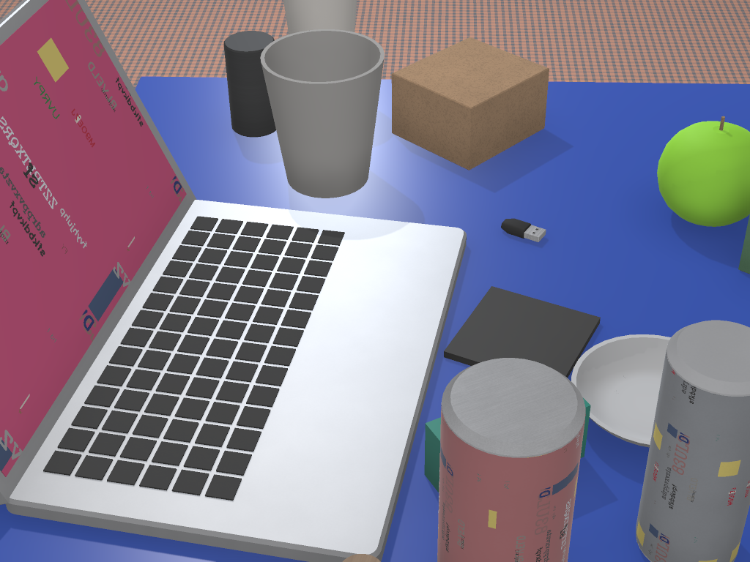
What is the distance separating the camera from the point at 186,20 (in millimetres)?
3199

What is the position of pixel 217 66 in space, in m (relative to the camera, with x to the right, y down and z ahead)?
(-0.397, -0.538, 2.973)

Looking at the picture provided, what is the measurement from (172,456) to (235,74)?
1.280ft

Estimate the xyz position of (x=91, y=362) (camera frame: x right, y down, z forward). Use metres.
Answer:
(-0.176, 0.051, 0.736)

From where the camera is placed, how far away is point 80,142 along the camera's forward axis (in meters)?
0.771

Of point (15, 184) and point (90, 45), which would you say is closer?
point (15, 184)

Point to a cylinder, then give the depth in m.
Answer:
[248, 84], 0.956 m

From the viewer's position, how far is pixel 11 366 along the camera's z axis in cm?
66.8

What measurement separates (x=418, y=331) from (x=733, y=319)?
8.29 inches

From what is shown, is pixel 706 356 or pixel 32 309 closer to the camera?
pixel 706 356

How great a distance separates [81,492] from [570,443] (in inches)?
11.01

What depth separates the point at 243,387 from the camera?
0.715 meters

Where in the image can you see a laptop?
(193, 327)

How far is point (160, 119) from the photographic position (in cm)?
101.3

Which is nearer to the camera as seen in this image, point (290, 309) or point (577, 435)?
point (577, 435)

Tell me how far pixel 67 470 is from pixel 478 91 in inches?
17.58

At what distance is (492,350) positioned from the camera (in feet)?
2.468

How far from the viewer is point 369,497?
64.3cm

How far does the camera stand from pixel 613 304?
0.796m
